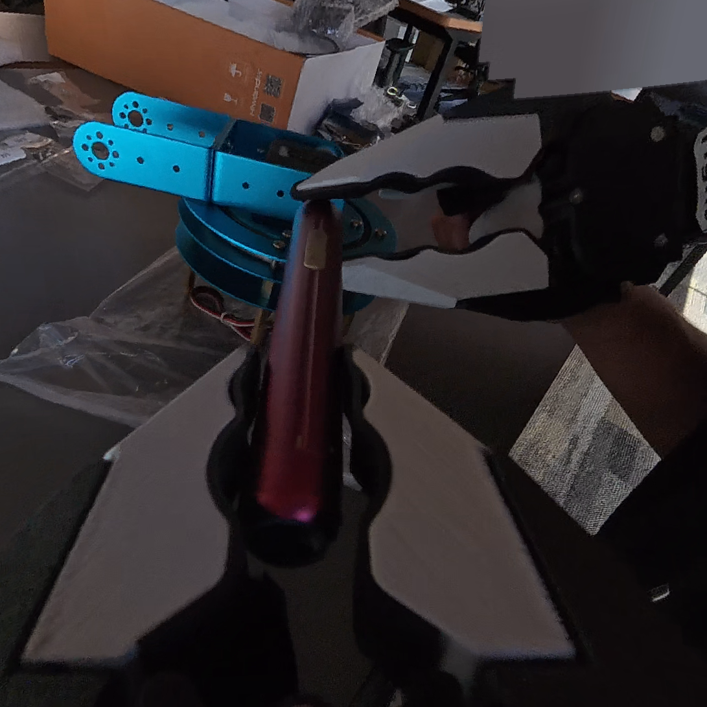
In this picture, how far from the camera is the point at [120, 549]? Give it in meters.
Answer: 0.071 meters.
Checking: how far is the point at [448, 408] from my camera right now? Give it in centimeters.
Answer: Around 32.3 centimeters.
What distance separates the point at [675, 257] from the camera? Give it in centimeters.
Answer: Roughly 23.7 centimeters.
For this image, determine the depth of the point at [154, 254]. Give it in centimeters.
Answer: 34.7 centimeters, roughly.
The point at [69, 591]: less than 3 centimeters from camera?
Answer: no
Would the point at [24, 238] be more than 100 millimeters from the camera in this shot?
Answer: yes
